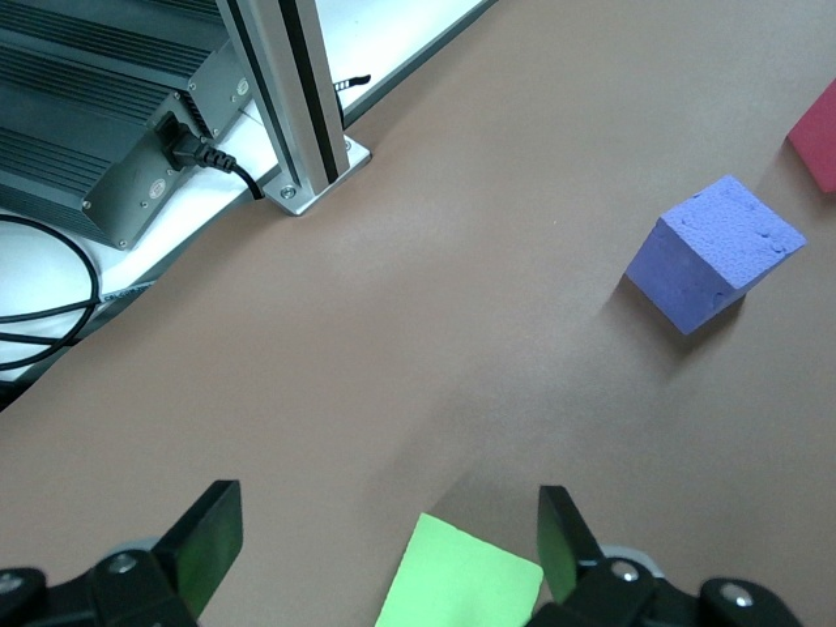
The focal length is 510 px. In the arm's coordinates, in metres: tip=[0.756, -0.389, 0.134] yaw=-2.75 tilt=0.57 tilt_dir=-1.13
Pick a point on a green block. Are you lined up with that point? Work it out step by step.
Green block: at (457, 580)
Spot straight below the gripper: (406, 531)
Offset right in the image: about 0.023 m
Offset up in the image: about -0.020 m
Image right, in the arm's axes = (cos(yaw), sin(yaw)) = (cos(-2.75), sin(-2.75)) = (-0.924, -0.382)
Image up, in the arm's axes = (-sin(yaw), cos(yaw)) = (0.382, -0.924)
Move = offset right * image right + offset up * image up = 0.023 * (-0.924, -0.382) + (-0.020) * (0.382, -0.924) = (-0.029, 0.010) m
Target = tip + move = (0.756, -0.389) + (-0.029, 0.010) = (0.727, -0.379) m
Distance to move = sqrt((-0.029)^2 + 0.010^2) = 0.031 m
Lined up (within 0.02 m)? 0.031 >= 0.02, so no
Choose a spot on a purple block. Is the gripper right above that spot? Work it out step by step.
Purple block: at (709, 248)
Spot straight below the gripper: (406, 531)
Offset right in the image: about 0.174 m
Offset up in the image: about 0.146 m
Image right, in the arm's axes = (cos(yaw), sin(yaw)) = (cos(-2.75), sin(-2.75)) = (-0.924, -0.382)
Image up, in the arm's axes = (-sin(yaw), cos(yaw)) = (0.382, -0.924)
Move = offset right * image right + offset up * image up = 0.174 * (-0.924, -0.382) + 0.146 * (0.382, -0.924) = (-0.105, -0.201) m
Target = tip + move = (0.756, -0.389) + (-0.105, -0.201) = (0.651, -0.590) m
Distance to move = sqrt((-0.105)^2 + (-0.201)^2) = 0.227 m
Lined up (within 0.02 m)? 0.227 >= 0.02, so no
